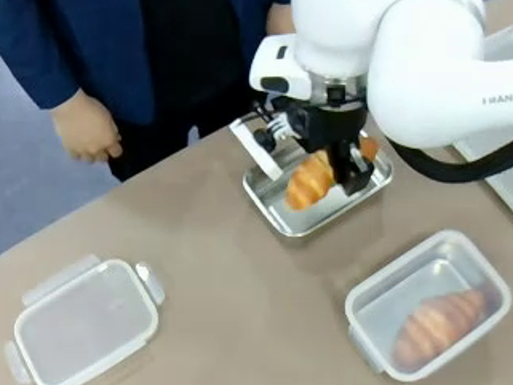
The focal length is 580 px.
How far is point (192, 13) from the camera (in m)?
0.728
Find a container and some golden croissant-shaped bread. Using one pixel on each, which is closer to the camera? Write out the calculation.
Container: at (445, 264), depth ≈ 74.2 cm
Golden croissant-shaped bread: at (441, 320), depth ≈ 67.1 cm
Depths: 67.1 < 74.2
Answer: golden croissant-shaped bread
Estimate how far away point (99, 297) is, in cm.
76.4
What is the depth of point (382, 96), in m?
0.444
